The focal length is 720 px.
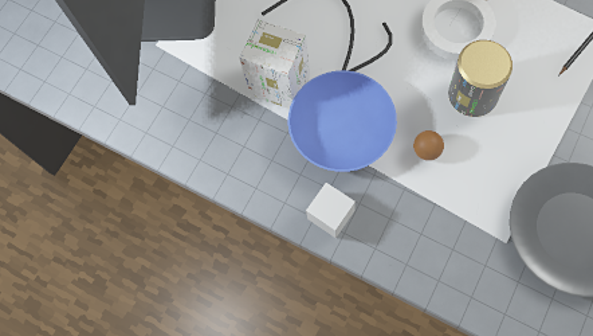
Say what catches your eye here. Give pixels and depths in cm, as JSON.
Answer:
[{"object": "bowl", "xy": [342, 121], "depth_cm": 107.5}]

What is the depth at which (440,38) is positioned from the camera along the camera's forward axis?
108.5 cm

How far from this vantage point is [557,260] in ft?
3.256

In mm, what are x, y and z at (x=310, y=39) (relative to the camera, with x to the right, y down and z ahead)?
(22, -201, 1126)

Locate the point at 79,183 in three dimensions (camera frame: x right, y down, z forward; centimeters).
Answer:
(-57.0, 3.9, 191.8)

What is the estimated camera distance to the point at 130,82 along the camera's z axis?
95.9 cm

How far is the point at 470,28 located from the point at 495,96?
16.1 centimetres

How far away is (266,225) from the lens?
1.041 m

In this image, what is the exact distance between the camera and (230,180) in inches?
41.92

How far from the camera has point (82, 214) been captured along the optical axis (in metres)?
1.891

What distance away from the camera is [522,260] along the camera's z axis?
0.981 m

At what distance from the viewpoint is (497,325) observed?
0.978 metres
